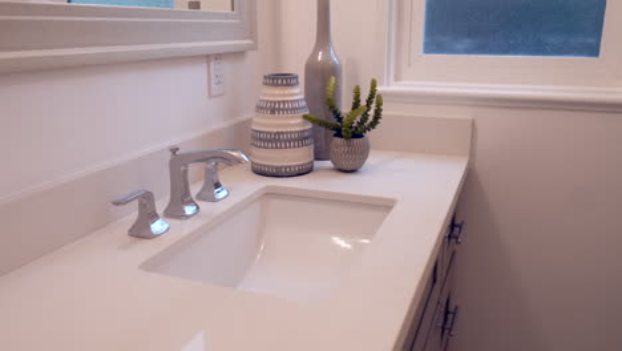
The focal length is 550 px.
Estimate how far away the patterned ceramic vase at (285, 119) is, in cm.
123.3
